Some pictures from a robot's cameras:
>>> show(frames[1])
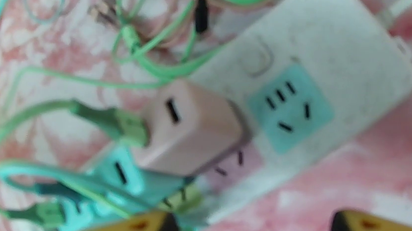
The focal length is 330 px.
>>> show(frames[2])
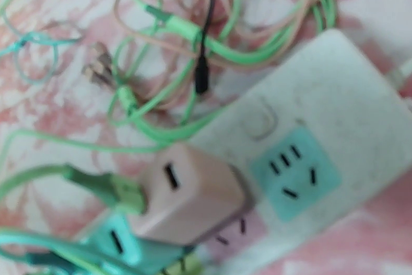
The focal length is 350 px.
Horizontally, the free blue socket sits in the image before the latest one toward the right.
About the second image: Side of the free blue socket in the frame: right.
